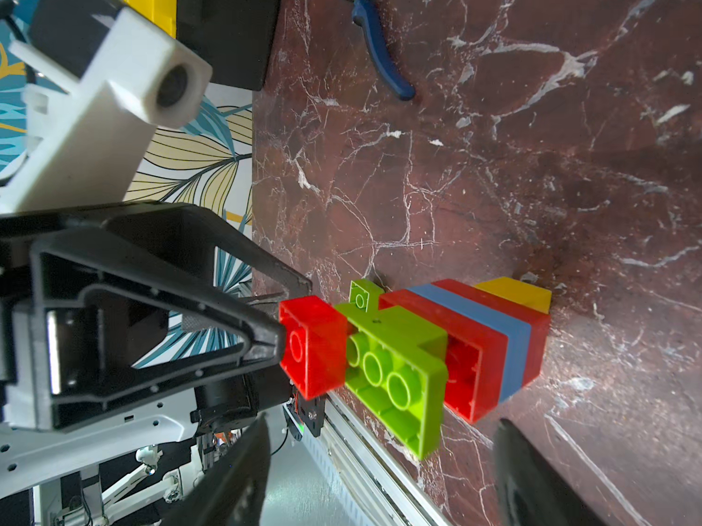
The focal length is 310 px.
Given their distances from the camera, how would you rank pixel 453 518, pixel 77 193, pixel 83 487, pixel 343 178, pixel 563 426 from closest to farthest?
pixel 77 193 < pixel 563 426 < pixel 453 518 < pixel 343 178 < pixel 83 487

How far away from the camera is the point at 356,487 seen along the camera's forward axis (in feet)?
1.28

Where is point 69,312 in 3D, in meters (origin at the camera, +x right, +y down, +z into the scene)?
(-0.093, 0.015, 0.115)

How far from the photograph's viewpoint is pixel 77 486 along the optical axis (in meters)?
0.80

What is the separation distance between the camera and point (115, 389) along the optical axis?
12.6 centimetres

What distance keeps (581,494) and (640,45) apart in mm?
188

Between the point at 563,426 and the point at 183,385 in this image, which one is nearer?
the point at 183,385

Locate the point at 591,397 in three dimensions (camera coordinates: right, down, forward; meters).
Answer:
(0.140, 0.073, 0.172)

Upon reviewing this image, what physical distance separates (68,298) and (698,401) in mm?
260

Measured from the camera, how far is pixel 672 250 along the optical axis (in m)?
0.14

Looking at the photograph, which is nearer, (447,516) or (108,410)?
(108,410)

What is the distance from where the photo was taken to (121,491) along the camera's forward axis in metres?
1.01

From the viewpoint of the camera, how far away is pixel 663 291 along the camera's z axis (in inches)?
5.53

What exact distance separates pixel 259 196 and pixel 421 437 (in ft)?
1.83

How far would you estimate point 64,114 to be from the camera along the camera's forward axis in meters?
0.12

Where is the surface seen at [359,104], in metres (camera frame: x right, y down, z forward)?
(0.011, -0.157, 0.329)

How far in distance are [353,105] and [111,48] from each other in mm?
252

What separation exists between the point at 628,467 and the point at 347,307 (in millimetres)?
174

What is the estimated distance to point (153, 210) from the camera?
0.15m

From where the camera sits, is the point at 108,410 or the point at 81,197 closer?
the point at 108,410

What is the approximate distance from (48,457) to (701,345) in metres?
0.52

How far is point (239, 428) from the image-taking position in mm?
463

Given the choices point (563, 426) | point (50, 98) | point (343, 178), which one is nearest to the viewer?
point (50, 98)
